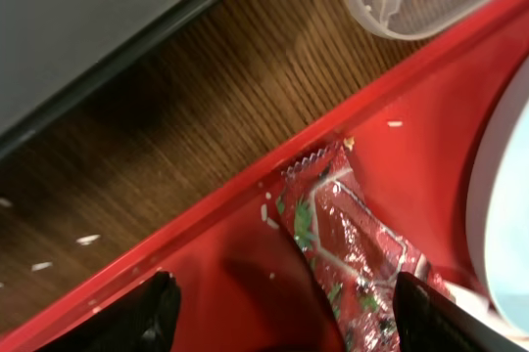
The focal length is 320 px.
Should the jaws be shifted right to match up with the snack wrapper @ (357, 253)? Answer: Yes.
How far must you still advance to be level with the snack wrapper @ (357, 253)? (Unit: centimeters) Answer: 2.3 centimeters.
